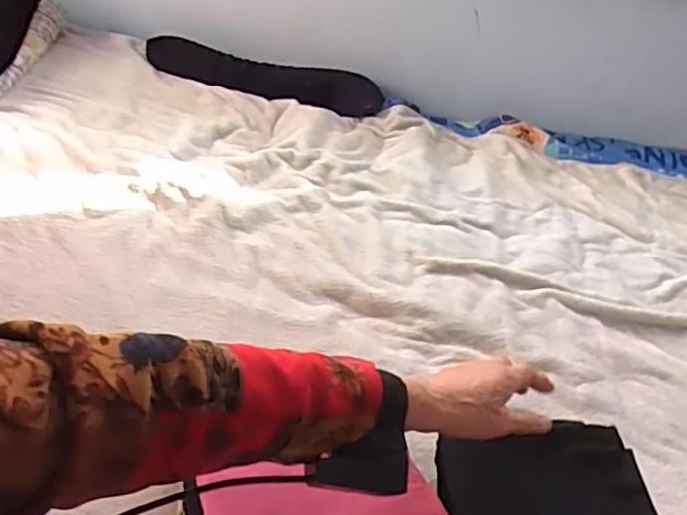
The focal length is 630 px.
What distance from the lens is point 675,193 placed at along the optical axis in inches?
47.72

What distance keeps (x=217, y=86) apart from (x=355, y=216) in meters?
0.480

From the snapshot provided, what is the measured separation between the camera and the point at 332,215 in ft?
3.359

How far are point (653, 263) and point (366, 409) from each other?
0.790 metres

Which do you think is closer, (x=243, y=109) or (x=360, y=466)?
(x=360, y=466)

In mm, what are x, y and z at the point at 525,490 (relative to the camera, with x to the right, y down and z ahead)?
(158, 203, 543)

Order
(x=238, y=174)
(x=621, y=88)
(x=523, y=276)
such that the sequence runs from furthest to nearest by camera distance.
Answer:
1. (x=621, y=88)
2. (x=238, y=174)
3. (x=523, y=276)

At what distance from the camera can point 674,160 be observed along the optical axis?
1.294 metres

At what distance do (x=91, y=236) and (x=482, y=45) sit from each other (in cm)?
97.4

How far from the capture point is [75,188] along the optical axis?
0.978 meters

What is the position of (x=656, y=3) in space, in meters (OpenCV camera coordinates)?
(0.618, -0.501, 1.225)

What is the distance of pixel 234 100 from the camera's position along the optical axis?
125.9cm

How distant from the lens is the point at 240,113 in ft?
4.006

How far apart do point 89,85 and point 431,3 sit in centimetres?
72.1

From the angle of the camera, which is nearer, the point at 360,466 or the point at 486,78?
the point at 360,466

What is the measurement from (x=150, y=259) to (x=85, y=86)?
0.514 meters

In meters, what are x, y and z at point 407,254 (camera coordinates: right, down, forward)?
(0.098, -0.005, 0.962)

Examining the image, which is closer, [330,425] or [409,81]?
[330,425]

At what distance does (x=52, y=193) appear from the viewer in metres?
0.961

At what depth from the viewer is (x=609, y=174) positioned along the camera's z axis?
122.3cm

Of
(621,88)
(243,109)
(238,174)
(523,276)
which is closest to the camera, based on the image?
(523,276)

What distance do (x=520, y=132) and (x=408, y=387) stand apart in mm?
968

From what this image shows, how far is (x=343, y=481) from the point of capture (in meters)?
0.441
